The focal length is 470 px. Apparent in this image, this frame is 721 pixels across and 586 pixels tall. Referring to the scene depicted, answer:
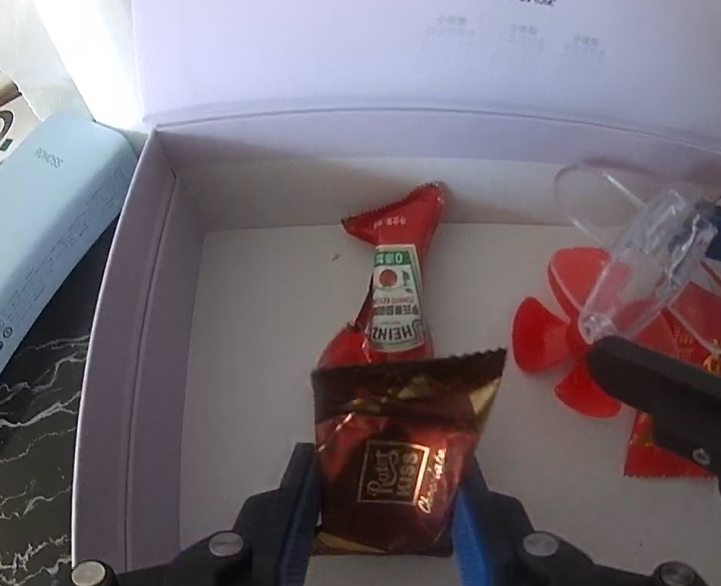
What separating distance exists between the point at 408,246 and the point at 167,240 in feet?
0.25

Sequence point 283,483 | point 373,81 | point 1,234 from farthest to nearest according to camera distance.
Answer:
point 1,234, point 373,81, point 283,483

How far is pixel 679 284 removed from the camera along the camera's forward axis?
0.10 meters

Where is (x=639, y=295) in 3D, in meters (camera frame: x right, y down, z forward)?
(0.070, -0.001, 0.103)

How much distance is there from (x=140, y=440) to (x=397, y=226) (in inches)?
4.01

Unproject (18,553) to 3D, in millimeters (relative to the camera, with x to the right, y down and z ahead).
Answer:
(-129, 92, 117)

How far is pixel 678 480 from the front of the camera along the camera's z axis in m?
0.13

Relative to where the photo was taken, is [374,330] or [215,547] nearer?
[215,547]

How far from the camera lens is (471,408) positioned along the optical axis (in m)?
0.12

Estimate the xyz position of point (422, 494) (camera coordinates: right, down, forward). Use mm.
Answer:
(15, 50, 107)

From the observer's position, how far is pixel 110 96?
0.16 metres

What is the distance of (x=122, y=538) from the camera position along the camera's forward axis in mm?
90

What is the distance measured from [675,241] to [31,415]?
0.733 feet

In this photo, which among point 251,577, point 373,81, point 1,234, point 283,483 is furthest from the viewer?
point 1,234

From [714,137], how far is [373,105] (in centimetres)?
12.6

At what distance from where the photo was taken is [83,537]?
76 millimetres

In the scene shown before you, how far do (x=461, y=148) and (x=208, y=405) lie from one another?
0.380 feet

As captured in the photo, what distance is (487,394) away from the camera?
0.382ft

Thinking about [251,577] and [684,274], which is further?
[684,274]

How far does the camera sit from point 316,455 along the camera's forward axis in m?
0.11

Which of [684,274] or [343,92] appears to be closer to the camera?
[684,274]

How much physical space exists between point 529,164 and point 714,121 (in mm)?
77

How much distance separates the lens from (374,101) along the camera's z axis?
0.13 m
